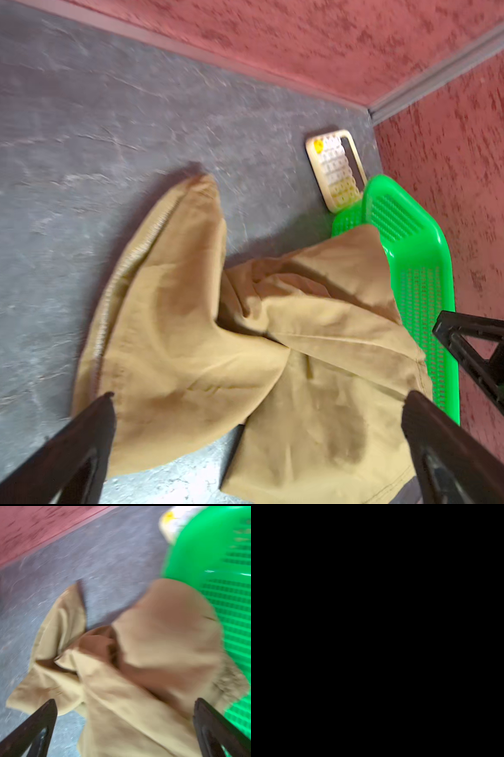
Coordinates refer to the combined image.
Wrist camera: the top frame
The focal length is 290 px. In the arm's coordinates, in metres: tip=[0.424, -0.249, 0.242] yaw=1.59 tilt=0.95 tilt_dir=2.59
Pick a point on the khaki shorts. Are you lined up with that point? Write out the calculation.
Khaki shorts: at (207, 337)
Spot straight below the gripper: (113, 366)
Gap right in the picture ≈ 0.075 m
Gap up in the picture ≈ 0.022 m
Picture right, in the arm's axes = (cos(yaw), sin(yaw)) = (cos(1.59), sin(1.59)) = (-0.019, 1.000)
Picture up, in the arm's axes = (-sin(yaw), cos(yaw)) = (-1.000, -0.019)
Move = gap right · picture right + gap up · picture up = 0.075 · (-0.019, 1.000) + 0.022 · (-1.000, -0.019) = (-0.023, 0.075) m
Target = tip + move = (0.424, -0.249) + (-0.023, 0.075) = (0.401, -0.174) m
Distance to move = √((-0.023)² + 0.075²) = 0.078 m
Lined up (within 0.02 m)? 0.078 ≥ 0.02, so no
